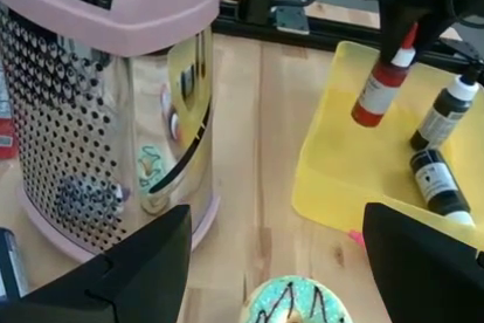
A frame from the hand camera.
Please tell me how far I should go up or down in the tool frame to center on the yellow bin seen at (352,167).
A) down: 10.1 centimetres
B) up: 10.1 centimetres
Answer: A) down: 10.1 centimetres
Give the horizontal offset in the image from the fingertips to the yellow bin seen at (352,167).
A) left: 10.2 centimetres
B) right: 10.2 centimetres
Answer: B) right: 10.2 centimetres
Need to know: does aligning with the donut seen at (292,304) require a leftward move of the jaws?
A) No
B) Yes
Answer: A) No
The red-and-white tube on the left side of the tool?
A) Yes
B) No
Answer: B) No
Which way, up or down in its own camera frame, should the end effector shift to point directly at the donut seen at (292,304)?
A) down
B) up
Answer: A) down
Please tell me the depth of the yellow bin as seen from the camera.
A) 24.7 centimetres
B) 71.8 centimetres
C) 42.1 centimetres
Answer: C) 42.1 centimetres
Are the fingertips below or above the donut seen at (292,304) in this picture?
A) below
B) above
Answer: B) above
